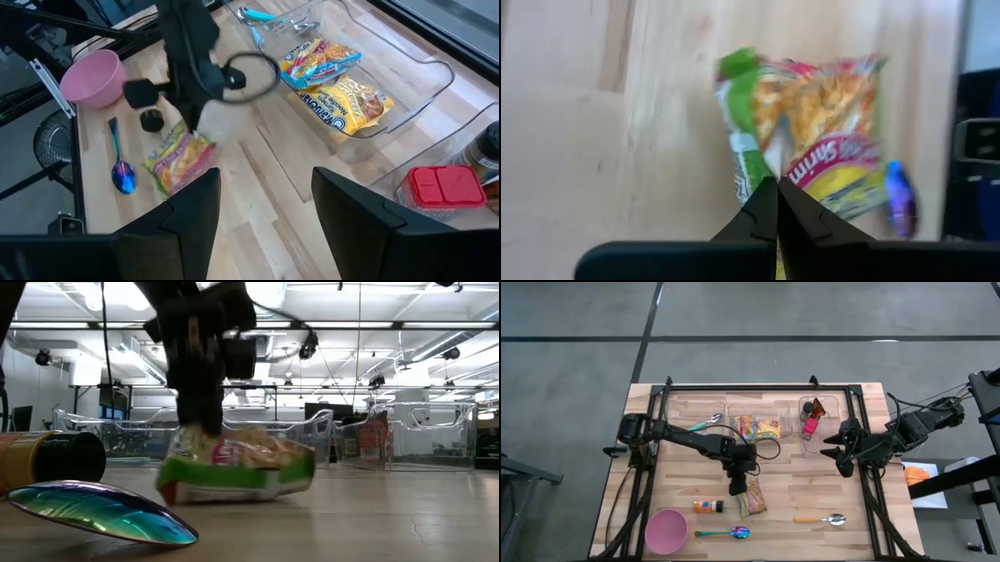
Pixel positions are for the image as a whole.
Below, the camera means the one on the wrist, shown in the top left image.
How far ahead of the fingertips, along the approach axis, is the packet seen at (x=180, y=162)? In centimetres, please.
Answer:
29.4 centimetres.
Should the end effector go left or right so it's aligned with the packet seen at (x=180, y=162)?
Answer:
Left.
